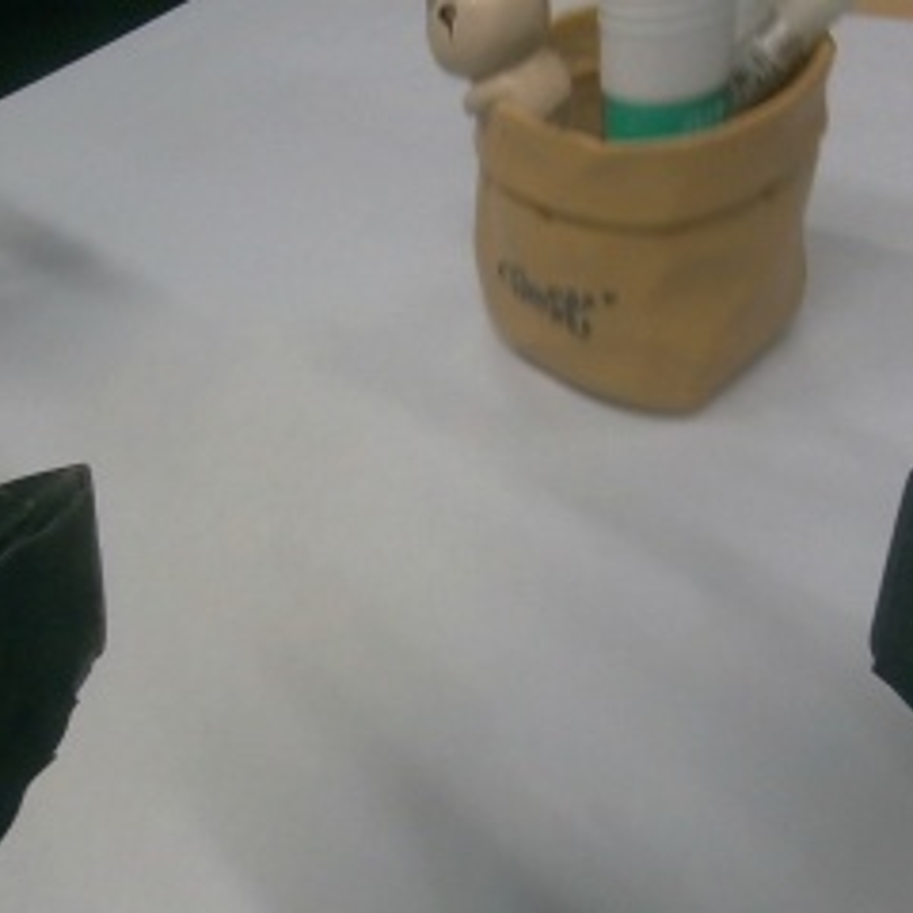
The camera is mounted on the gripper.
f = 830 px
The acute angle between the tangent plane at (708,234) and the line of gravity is 1°.
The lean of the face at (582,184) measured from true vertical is 3°.
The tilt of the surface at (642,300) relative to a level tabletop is 88°.
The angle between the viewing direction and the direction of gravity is 44°.
